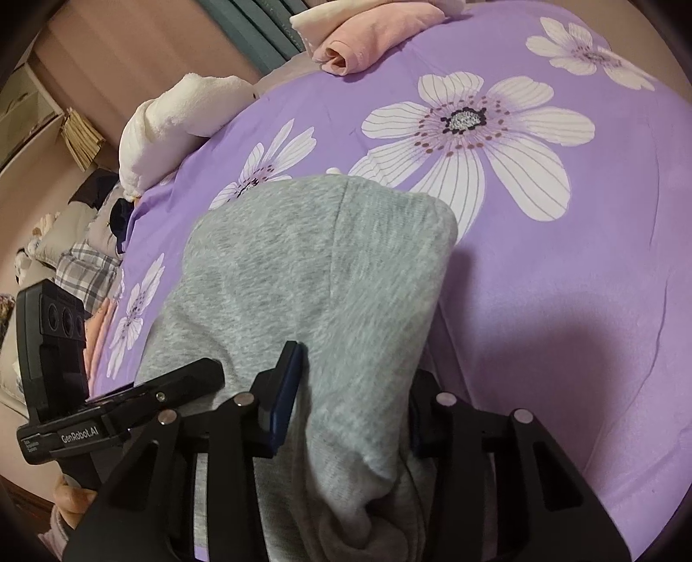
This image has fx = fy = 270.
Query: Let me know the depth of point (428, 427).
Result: The camera is 6.7 cm from point (428, 427).
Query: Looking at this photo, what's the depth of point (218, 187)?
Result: It's about 42.3 cm away.
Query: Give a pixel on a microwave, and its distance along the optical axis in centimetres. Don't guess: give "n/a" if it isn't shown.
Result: n/a
